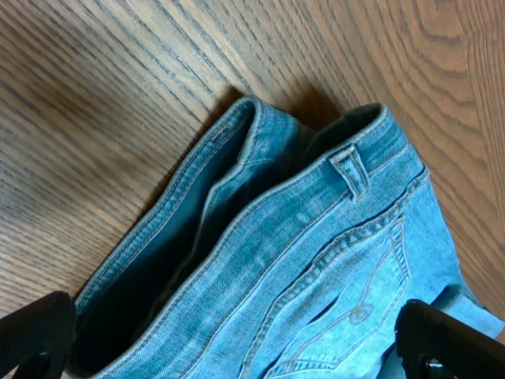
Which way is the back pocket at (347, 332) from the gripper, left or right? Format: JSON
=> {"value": "right"}
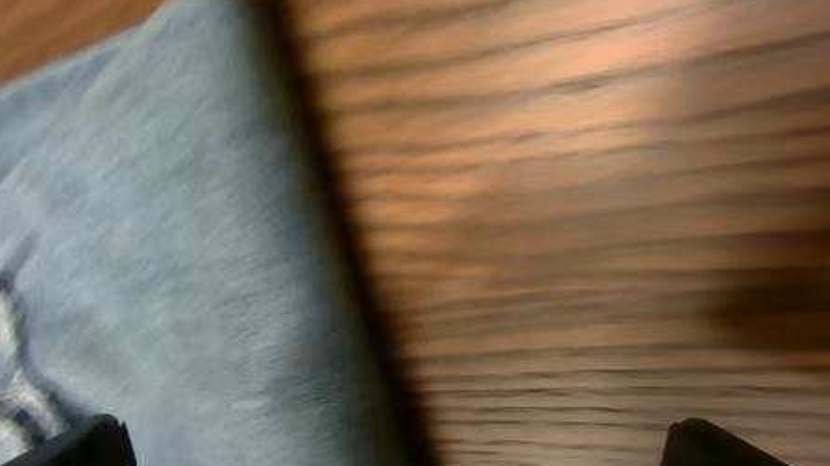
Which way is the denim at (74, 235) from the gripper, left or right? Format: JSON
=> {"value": "left"}
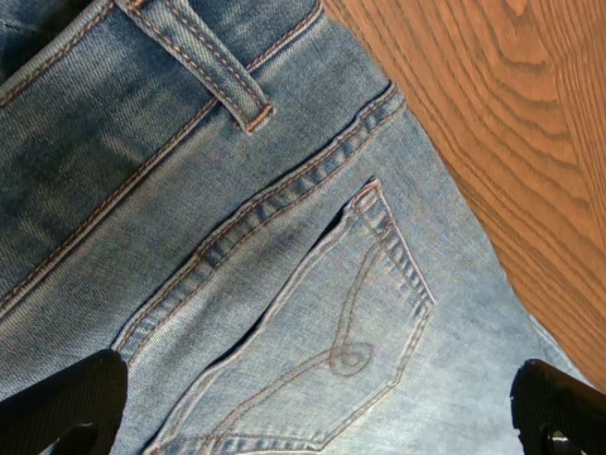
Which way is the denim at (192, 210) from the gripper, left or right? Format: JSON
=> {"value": "left"}
